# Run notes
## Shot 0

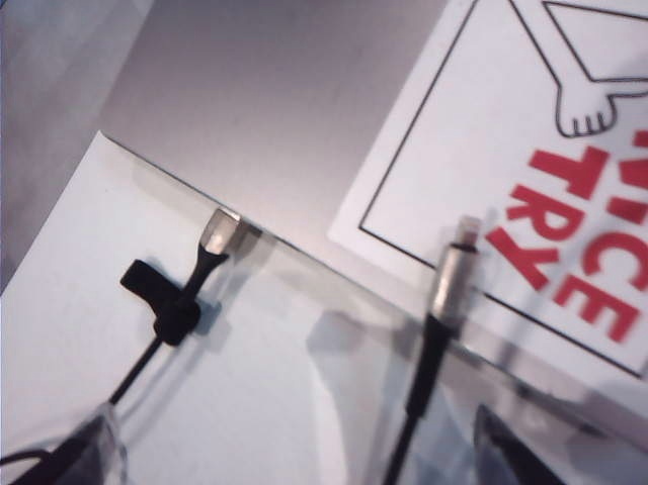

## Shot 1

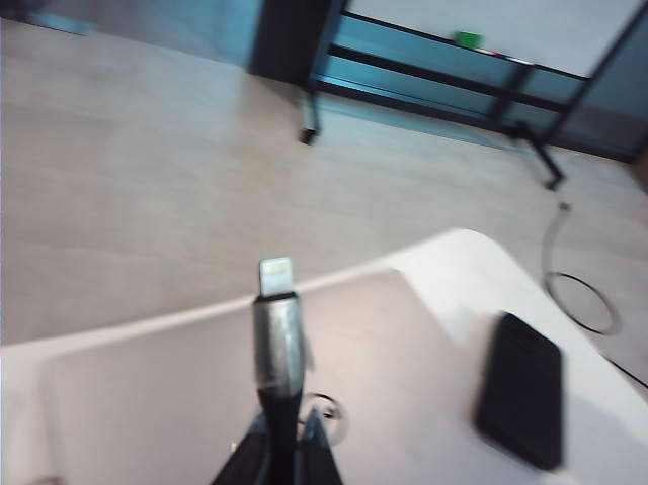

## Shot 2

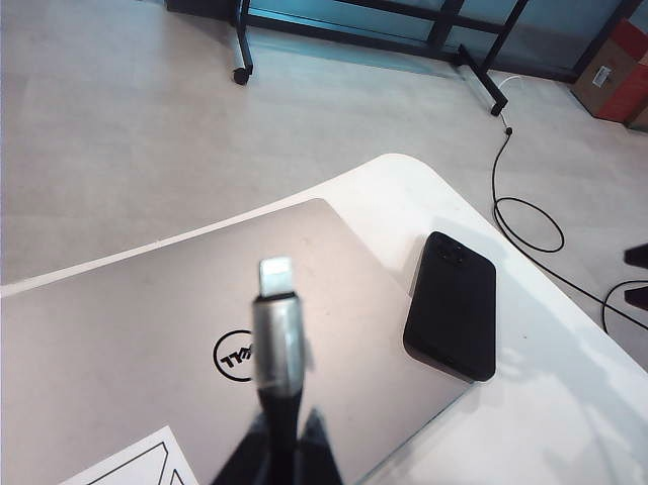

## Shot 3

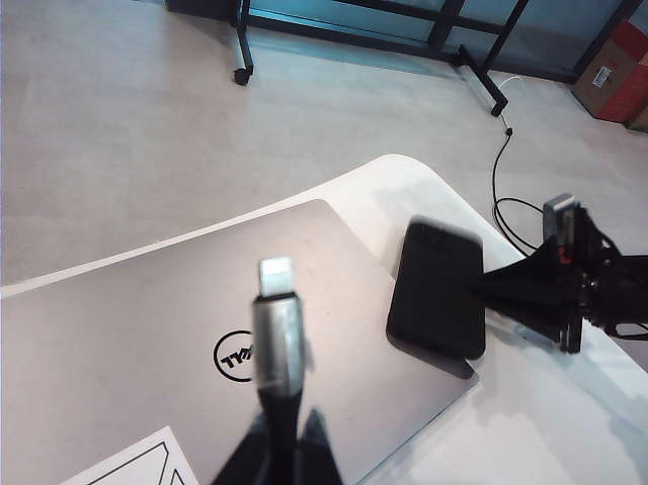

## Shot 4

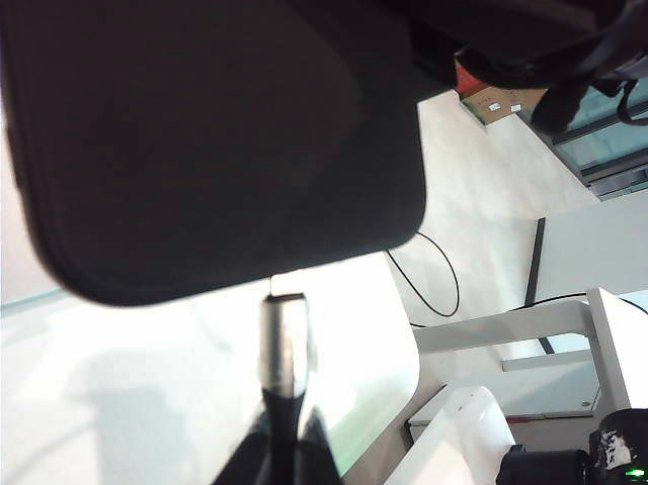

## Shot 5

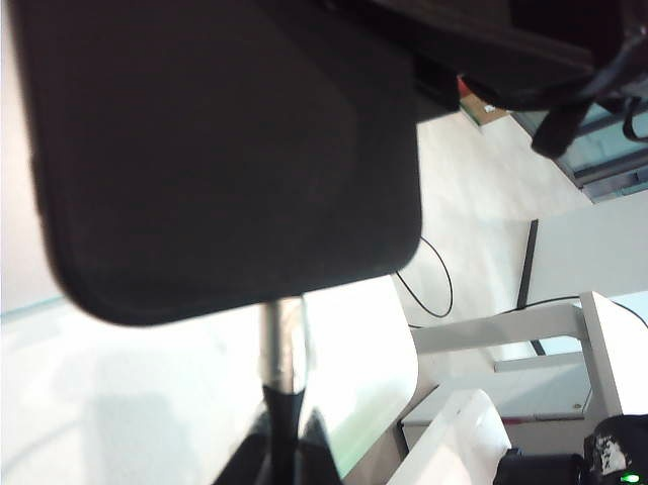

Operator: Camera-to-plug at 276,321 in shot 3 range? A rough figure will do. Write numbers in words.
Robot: ninety millimetres
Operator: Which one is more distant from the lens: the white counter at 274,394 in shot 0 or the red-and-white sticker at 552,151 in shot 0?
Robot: the white counter
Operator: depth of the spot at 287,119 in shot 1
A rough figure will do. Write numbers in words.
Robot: two thousand fourteen millimetres
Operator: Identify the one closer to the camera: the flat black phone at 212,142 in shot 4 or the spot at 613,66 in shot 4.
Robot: the flat black phone at 212,142 in shot 4
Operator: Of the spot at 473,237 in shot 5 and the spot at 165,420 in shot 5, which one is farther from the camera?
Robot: the spot at 473,237 in shot 5
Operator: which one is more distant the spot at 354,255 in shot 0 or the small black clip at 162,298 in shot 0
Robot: the small black clip at 162,298 in shot 0
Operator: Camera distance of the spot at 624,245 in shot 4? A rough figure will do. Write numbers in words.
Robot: two thousand seven hundred twenty-six millimetres
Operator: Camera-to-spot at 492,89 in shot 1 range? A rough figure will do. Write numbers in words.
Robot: two thousand two hundred seventeen millimetres
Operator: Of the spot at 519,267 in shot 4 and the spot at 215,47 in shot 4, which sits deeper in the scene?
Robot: the spot at 519,267 in shot 4
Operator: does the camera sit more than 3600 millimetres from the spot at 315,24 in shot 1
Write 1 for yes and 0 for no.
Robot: 0
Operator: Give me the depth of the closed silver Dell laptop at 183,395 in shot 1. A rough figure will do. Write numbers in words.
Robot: three hundred twenty-four millimetres
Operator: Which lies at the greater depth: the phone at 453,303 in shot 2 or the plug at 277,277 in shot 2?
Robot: the phone
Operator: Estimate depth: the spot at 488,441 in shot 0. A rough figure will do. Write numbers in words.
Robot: eighty-six millimetres
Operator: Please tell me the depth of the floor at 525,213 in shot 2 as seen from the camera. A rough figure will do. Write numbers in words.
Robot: one thousand seven hundred eighty-six millimetres
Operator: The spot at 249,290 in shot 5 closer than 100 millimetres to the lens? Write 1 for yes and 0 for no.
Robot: 1
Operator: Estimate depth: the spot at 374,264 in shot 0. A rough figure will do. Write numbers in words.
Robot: one hundred twenty-nine millimetres
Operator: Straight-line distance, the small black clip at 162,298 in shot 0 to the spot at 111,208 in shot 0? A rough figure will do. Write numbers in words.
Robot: sixty-three millimetres
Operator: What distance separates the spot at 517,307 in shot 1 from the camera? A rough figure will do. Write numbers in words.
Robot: five hundred thirty-four millimetres
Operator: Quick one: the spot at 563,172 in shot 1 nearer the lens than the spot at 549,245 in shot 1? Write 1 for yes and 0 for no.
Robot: 0
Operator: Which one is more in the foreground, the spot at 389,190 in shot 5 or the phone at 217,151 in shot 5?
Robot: the phone at 217,151 in shot 5
